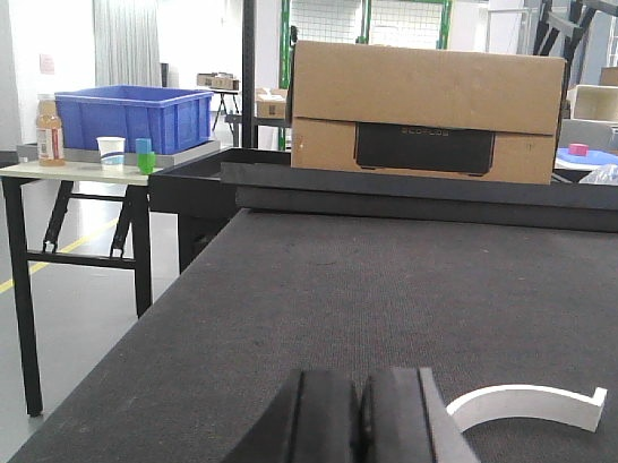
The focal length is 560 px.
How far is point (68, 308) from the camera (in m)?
2.330
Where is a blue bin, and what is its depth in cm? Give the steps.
Position in the image: (166, 116)
Edge pixels: (59, 114), (209, 123)
Apparent size = sqrt((209 - 59)^2 + (123 - 114)^2) = 150 px
Physical size ≈ 42.0 cm
Distance from the camera = focal length * physical size / apparent size = 560 * 42.0 / 150 = 156.8 cm
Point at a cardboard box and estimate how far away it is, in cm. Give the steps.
Position in the image: (380, 110)
Edge pixels: (293, 103), (557, 121)
Apparent size = sqrt((557 - 293)^2 + (121 - 103)^2) = 265 px
Physical size ≈ 43.8 cm
Distance from the camera = focal length * physical size / apparent size = 560 * 43.8 / 265 = 92.6 cm
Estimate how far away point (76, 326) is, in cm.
217.4
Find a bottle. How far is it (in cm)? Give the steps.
Position in the image: (51, 155)
Edge pixels: (46, 95), (52, 166)
Apparent size = sqrt((52 - 46)^2 + (166 - 95)^2) = 71 px
Physical size ≈ 18.4 cm
Distance from the camera = focal length * physical size / apparent size = 560 * 18.4 / 71 = 145.1 cm
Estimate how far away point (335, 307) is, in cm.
58.6
